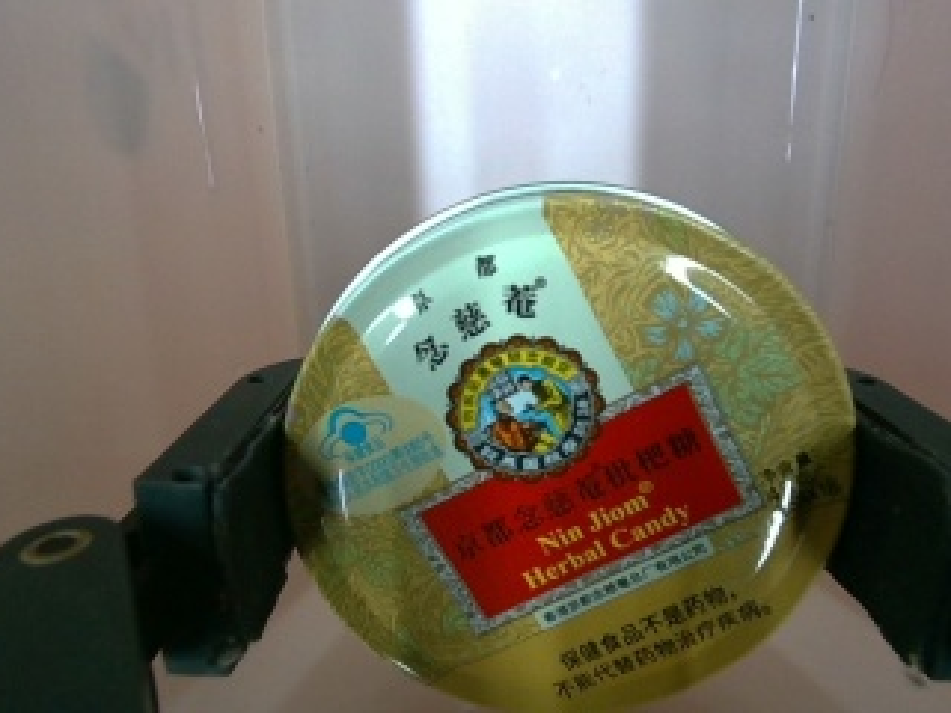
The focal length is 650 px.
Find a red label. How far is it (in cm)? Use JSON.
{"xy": [527, 536], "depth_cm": 7.0}
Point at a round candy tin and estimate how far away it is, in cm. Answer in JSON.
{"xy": [569, 408], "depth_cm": 6.6}
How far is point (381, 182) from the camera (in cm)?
16.6
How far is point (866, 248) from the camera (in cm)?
16.7
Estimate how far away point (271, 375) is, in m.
0.089
